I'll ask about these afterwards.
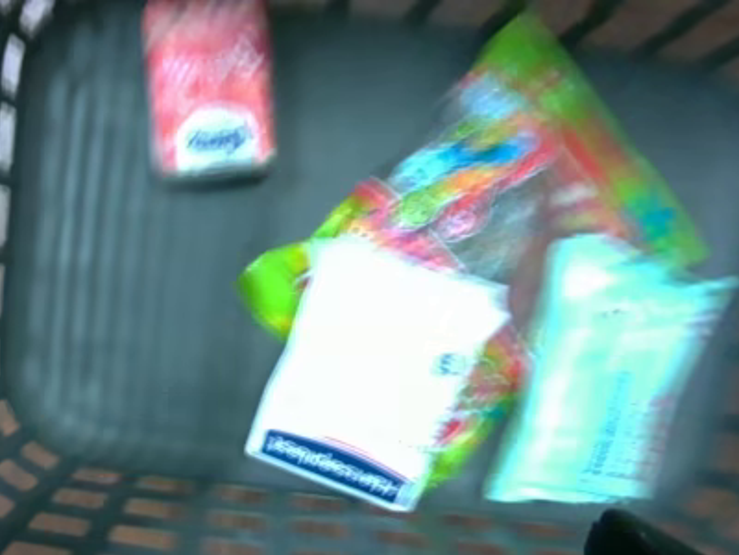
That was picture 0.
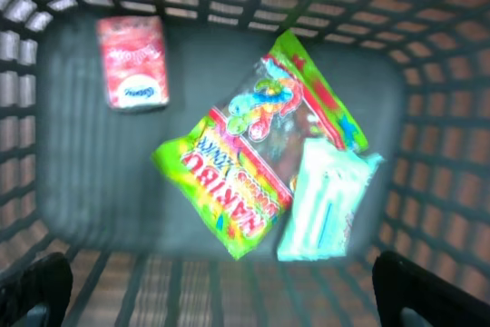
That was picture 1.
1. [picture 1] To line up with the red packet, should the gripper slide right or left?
Left
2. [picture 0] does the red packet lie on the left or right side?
Left
